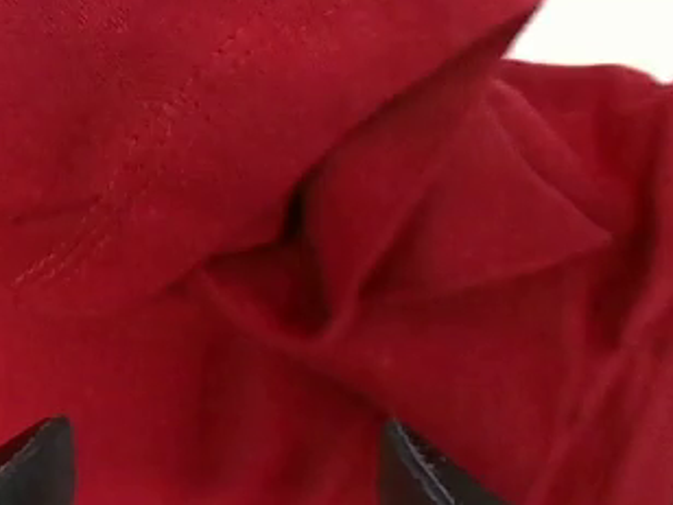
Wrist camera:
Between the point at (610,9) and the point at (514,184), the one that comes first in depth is the point at (514,184).
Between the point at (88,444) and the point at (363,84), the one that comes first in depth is the point at (363,84).
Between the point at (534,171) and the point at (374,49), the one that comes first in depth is the point at (374,49).
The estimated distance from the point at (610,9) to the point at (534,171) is 60 mm.
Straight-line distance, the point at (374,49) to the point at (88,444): 105 mm.
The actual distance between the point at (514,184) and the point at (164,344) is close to 81 mm.
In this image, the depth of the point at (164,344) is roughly 188 mm.
